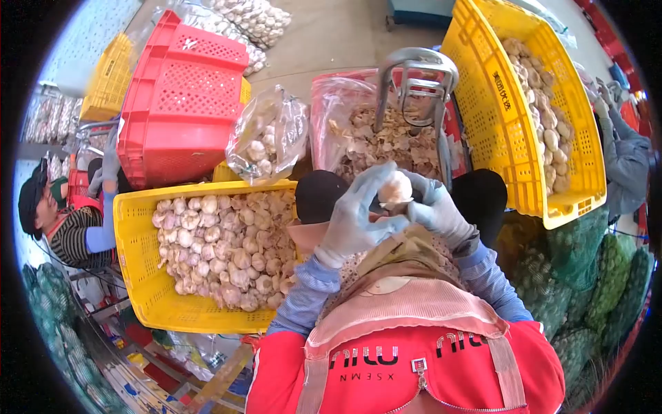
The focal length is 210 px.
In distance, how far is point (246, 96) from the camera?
33.03 inches

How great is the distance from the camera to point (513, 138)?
32.5 cm

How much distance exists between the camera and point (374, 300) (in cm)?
33.6

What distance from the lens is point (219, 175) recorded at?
0.64m

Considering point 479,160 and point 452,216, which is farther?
point 479,160

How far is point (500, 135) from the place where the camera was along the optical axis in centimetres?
36.7

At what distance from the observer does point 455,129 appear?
1.768 ft

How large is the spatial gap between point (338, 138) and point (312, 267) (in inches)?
16.62

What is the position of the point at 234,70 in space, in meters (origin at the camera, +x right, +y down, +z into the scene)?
(-0.299, -0.380, 0.458)

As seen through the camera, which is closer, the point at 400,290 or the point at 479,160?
the point at 400,290

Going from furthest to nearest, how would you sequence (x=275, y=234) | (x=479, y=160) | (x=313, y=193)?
(x=275, y=234) > (x=479, y=160) > (x=313, y=193)

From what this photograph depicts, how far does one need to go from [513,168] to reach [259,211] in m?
0.69

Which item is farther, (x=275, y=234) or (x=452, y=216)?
(x=275, y=234)

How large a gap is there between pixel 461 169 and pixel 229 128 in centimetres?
64.2

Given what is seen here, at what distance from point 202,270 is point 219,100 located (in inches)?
20.74

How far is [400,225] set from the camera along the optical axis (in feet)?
1.00

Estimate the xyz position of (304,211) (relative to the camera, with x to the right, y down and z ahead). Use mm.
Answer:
(-74, 15, 441)

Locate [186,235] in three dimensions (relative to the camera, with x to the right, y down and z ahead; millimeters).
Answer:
(-474, 96, 521)

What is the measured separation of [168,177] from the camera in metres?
0.55

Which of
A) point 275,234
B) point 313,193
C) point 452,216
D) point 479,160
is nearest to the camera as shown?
point 452,216

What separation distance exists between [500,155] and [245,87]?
3.379 feet

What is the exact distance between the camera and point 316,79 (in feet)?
1.89

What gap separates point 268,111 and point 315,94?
14.8cm
